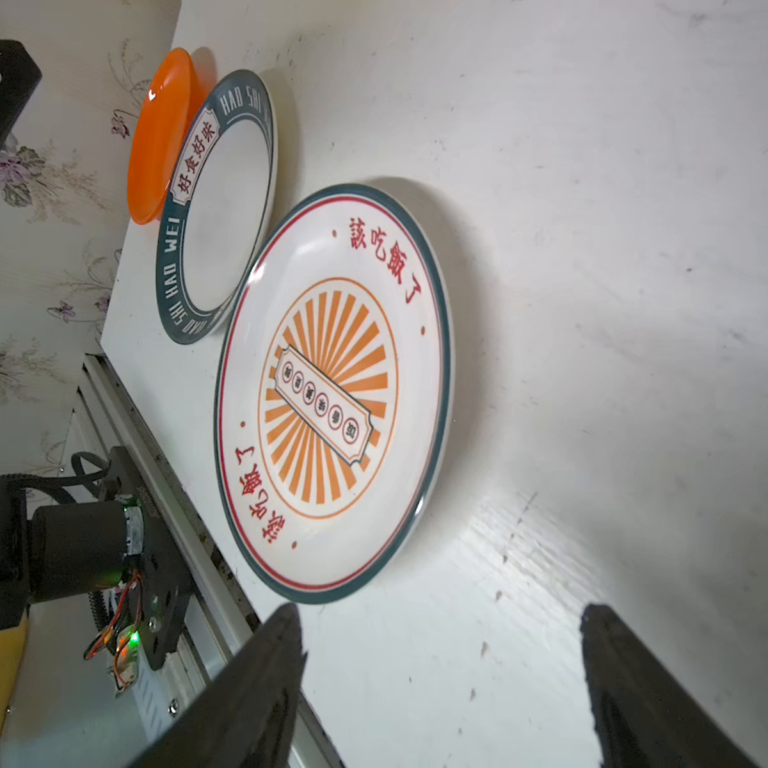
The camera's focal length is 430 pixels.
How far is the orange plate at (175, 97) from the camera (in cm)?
38.2
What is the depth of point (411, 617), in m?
0.171
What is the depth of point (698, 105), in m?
0.124
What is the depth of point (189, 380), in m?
0.335
